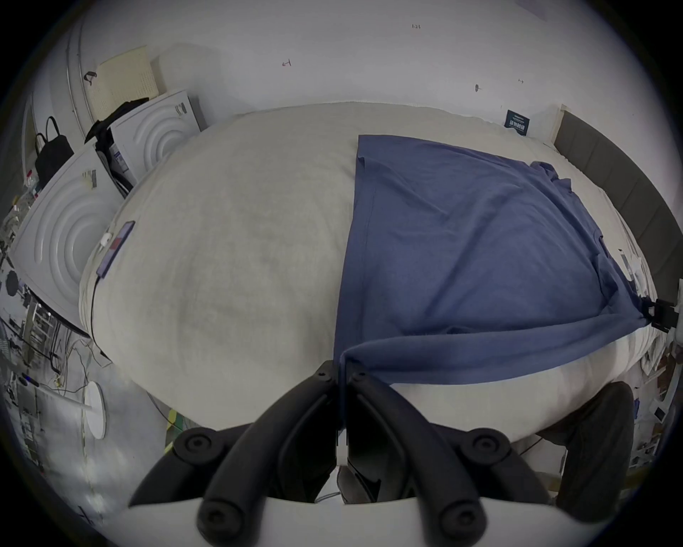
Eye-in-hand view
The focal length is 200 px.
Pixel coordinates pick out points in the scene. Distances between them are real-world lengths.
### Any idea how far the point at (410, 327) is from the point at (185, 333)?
9.1 inches

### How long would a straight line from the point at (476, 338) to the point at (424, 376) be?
2.1 inches

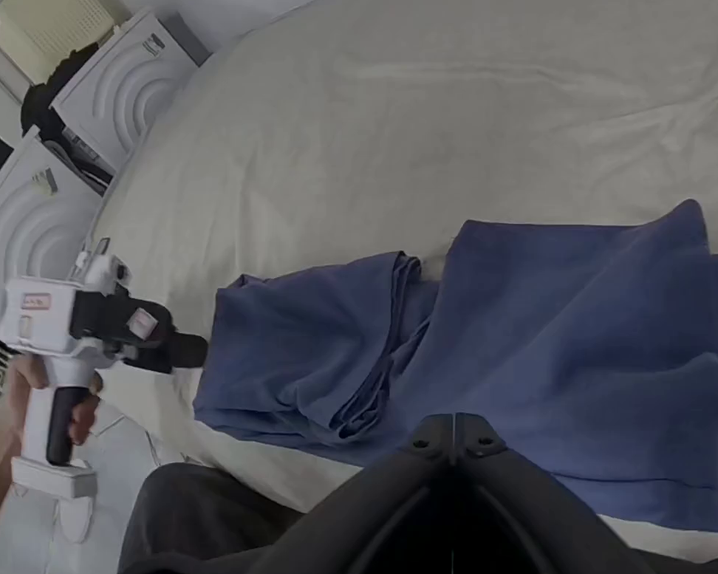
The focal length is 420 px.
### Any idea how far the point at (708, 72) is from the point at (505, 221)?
9.1 inches

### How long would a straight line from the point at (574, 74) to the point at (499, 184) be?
5.7 inches

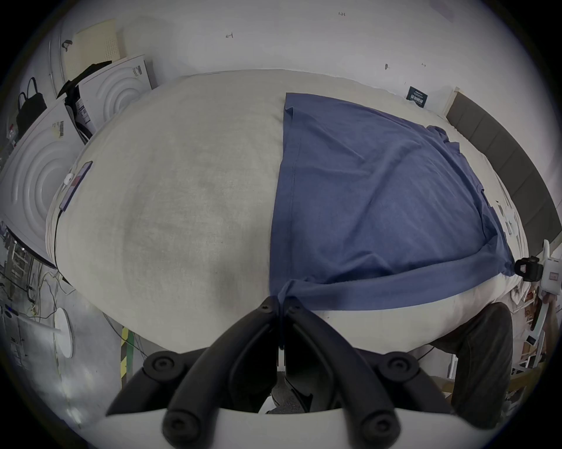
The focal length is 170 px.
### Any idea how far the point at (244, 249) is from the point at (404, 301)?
7.1 inches

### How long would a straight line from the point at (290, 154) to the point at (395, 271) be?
7.9 inches

